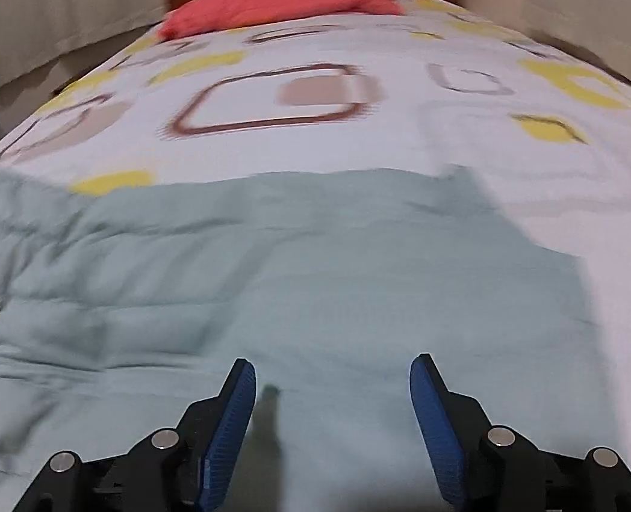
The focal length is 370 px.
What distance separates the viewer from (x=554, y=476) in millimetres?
56

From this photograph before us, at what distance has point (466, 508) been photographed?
0.056m

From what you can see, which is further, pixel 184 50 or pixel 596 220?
pixel 184 50

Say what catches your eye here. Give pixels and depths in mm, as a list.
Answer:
- patterned bedsheet [540,161]: 298 mm
- red pillow [281,2]: 1082 mm

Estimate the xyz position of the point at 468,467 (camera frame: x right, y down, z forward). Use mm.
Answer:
(32, 44, 64)

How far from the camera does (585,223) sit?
0.761ft

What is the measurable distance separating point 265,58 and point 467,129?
1.480 ft

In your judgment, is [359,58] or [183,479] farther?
[359,58]

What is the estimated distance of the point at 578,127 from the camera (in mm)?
357

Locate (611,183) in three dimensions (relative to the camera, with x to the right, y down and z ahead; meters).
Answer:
(0.283, -0.075, 0.270)

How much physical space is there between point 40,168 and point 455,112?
1.763 feet

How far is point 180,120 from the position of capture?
42.7 cm

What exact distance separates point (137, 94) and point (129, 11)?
139.5 cm

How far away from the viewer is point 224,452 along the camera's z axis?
76 mm

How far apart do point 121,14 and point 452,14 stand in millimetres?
1547

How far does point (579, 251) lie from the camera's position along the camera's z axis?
0.211 meters

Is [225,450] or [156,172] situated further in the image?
[156,172]

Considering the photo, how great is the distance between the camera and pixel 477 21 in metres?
1.053
